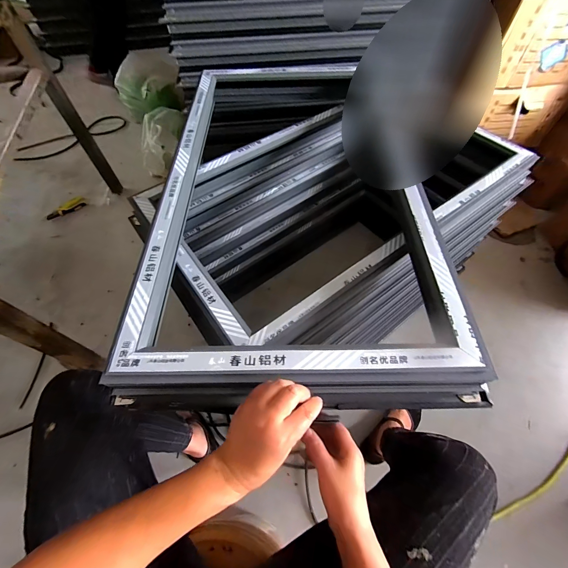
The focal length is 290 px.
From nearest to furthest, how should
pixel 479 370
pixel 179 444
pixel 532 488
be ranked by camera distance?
pixel 479 370 < pixel 179 444 < pixel 532 488

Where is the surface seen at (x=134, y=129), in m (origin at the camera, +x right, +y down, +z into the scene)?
(-0.908, -0.939, 1.738)

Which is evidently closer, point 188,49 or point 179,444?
point 179,444

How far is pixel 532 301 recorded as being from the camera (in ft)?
3.699

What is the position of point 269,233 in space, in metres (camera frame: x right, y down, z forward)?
(-0.050, -0.179, 1.011)

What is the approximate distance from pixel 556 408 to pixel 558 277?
594mm

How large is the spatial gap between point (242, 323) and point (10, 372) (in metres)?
1.028

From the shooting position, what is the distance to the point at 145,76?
1574mm

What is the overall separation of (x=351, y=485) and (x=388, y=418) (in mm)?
572

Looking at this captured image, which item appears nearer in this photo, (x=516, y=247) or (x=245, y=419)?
(x=245, y=419)

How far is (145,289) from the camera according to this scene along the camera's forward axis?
0.429m

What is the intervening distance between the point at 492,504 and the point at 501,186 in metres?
0.639

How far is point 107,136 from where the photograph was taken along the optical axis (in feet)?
5.648

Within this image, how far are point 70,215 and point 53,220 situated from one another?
0.245 feet

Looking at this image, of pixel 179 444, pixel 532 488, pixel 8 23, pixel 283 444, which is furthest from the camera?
pixel 8 23

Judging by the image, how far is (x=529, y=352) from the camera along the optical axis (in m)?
1.014

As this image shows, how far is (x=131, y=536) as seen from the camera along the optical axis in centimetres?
27.4

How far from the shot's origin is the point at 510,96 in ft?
3.223

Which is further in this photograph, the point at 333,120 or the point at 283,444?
the point at 333,120

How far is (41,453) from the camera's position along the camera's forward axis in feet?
1.397

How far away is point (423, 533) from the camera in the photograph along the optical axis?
1.151ft

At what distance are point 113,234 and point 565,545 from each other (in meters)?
1.943

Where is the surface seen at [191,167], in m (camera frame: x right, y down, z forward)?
(-0.191, -0.241, 0.593)
